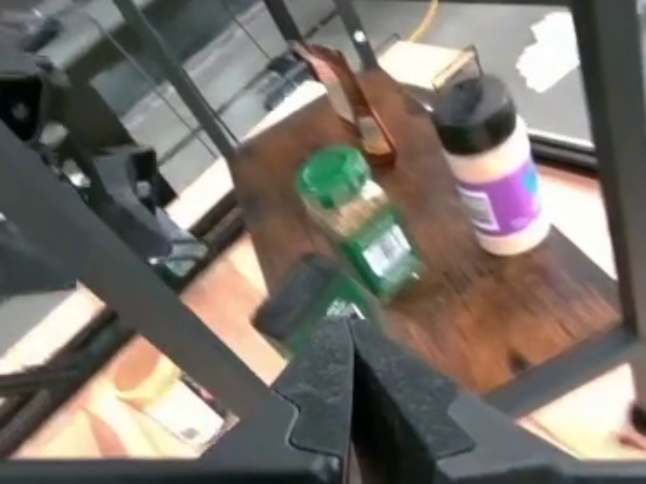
How far off is the point at [459, 316] from whoever took this picture? Measure in mm. Tell me briefly. -> Looks like 366 mm.
I'd like to know which is nearer the camera: the point at [573, 117] or the point at [66, 65]. Tell me briefly. -> the point at [66, 65]
How far away from the viewer does the point at [428, 151] sit? Measure in mm. Tell me briefly. -> The point at [428, 151] sits about 488 mm away.
distance camera the point at [462, 370]
Measure in mm. Tell me briefly. -> About 339 mm from the camera.
What's the camera's distance to the point at [513, 408]? Measure in mm. Tell me briefly. -> The point at [513, 408] sits about 311 mm away.
How far from the camera would you say the point at [473, 14] is? Measure in mm. Tell me briefly. -> It's 2471 mm away.
